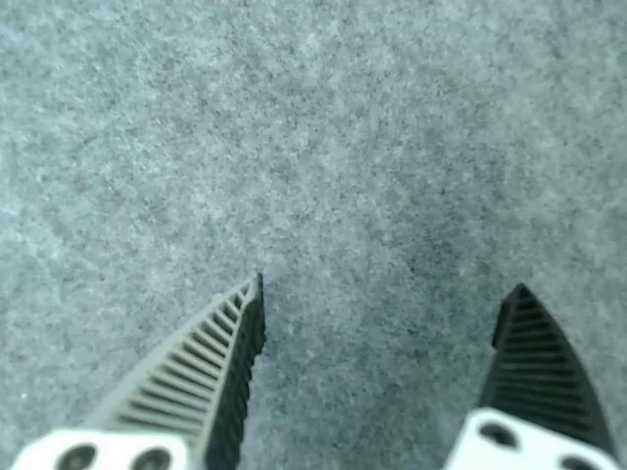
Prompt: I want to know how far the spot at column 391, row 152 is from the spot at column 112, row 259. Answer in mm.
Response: Just about 92 mm.

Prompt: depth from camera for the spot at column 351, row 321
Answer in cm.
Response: Somewhere near 14.4 cm.

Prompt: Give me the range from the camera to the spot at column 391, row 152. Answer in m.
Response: I'd estimate 0.144 m.

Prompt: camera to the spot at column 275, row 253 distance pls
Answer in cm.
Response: Approximately 14.0 cm.

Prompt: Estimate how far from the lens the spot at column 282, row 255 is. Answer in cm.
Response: Depth: 14.0 cm.

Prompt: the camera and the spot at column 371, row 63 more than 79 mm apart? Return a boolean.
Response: True

